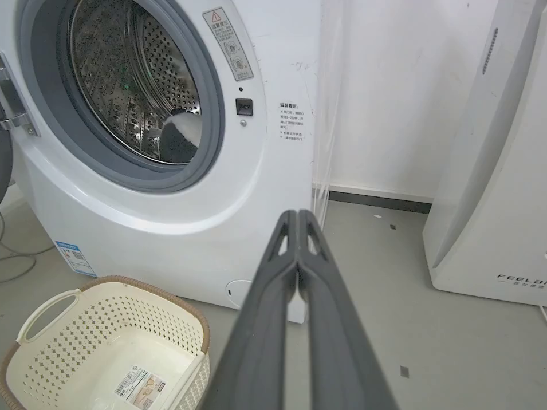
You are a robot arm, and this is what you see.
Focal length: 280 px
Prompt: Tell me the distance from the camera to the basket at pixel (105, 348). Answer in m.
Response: 0.600 m.

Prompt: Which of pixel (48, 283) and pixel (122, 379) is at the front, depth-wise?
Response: Pixel (122, 379).

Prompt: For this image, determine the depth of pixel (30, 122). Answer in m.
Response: 0.503 m.

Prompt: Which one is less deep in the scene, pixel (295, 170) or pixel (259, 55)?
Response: Pixel (259, 55).

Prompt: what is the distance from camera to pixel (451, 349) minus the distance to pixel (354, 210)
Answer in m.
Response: -0.403 m.

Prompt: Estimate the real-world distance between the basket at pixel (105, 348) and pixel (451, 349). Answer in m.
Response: 0.732 m.

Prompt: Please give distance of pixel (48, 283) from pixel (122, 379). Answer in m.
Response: 0.393 m.

